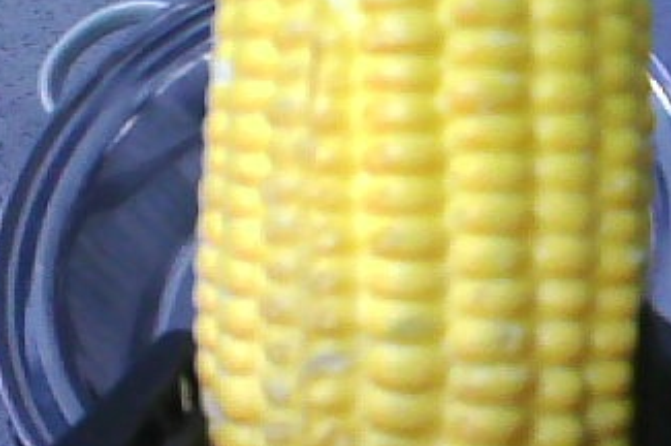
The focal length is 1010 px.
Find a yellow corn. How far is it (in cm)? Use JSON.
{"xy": [432, 65], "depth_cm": 9.3}
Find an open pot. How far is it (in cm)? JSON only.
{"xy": [73, 250], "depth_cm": 35.9}
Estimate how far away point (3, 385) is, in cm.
31.3
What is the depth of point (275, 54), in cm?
9.9
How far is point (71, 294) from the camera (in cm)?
34.9
